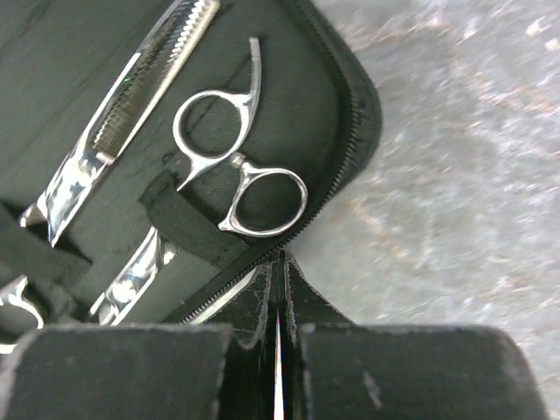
The distance from the camera to point [354, 117] is 13.6 centimetres.
Going straight from point [51, 411] to point [354, 117] covers 12.6 centimetres.
In this image, point [532, 175] is behind point [51, 411] by roughly 12.4 centimetres.
In camera coordinates, point [218, 146] has a depth of 13.5 centimetres.
A string stretched from point [532, 175] to point [218, 146] would measure 13.4 centimetres.
